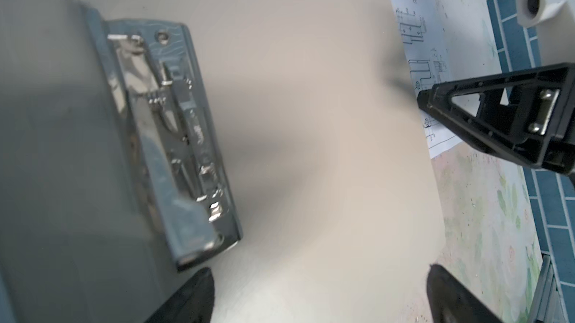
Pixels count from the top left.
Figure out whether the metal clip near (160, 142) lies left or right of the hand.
Left
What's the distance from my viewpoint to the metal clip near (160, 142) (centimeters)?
~10 centimetres
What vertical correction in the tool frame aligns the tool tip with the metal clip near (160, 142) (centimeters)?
Up 4 centimetres
